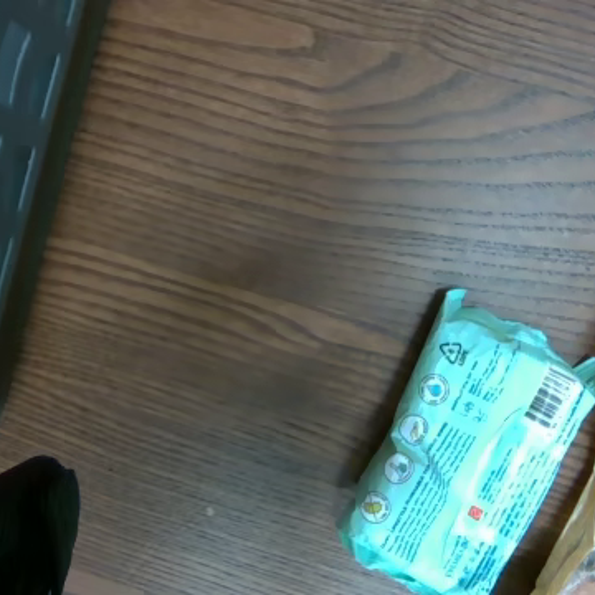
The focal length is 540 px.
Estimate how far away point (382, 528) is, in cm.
22.3
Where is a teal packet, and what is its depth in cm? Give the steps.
Position in the image: (455, 481)
Edges: (396, 418), (543, 496)
Size in pixels = √((543 − 396)² + (496 − 418)²) = 166 px
True size ≈ 7.1 cm
Distance from the camera = focal length × true size / size in pixels = 540 × 7.1 / 166 = 23.1 cm
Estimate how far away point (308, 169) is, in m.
0.247
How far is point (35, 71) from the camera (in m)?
0.190
